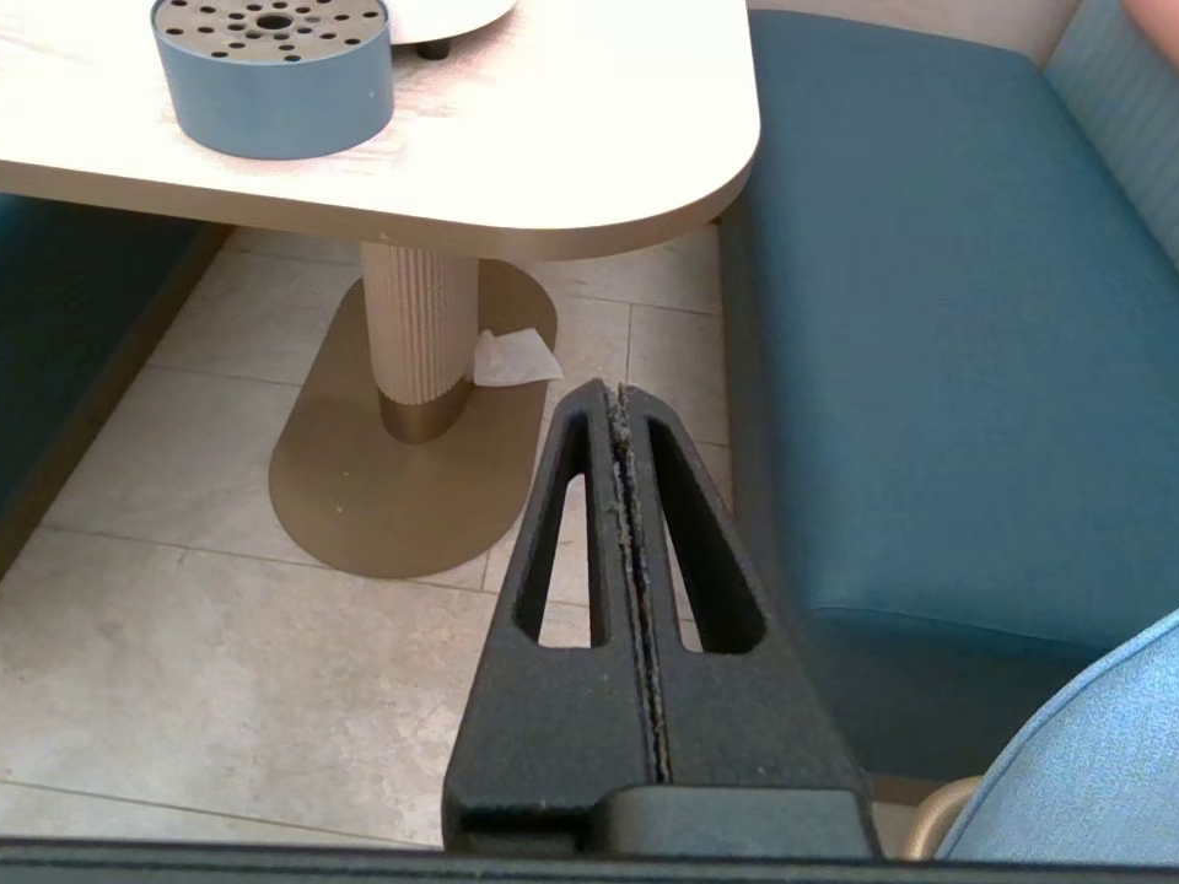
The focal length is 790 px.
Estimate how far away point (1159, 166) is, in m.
1.01
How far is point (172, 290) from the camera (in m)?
1.33
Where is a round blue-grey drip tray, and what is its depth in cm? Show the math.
Location: (281, 63)
Edges: (167, 79), (391, 79)
Size in pixels = 391 - 167 = 224 px
Real size ≈ 11.1 cm
Depth = focal length · real size / size in pixels = 790 · 11.1 / 224 = 39.1 cm
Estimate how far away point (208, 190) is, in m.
0.39
